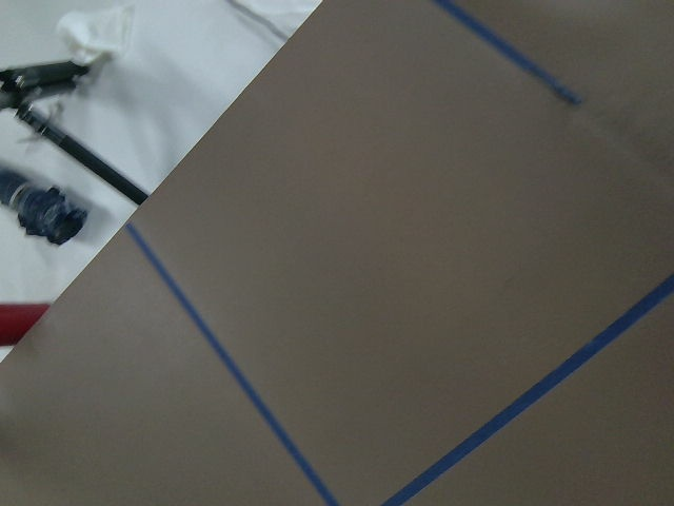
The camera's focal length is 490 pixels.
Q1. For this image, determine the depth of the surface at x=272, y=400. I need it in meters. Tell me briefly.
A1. It's about 0.469m away.

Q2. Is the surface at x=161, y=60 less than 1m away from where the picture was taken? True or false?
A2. true

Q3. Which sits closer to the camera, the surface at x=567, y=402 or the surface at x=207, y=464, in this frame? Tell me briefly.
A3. The surface at x=567, y=402 is in front.

